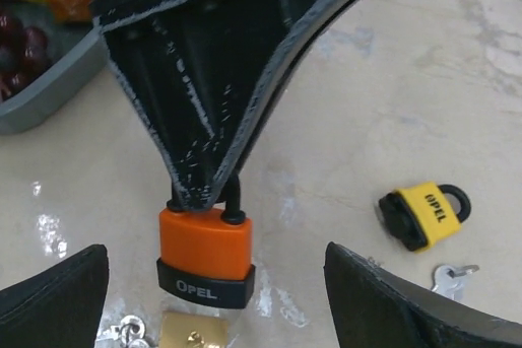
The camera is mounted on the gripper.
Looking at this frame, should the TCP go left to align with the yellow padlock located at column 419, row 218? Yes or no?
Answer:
no
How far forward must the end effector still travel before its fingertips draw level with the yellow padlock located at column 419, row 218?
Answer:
approx. 9.4 cm
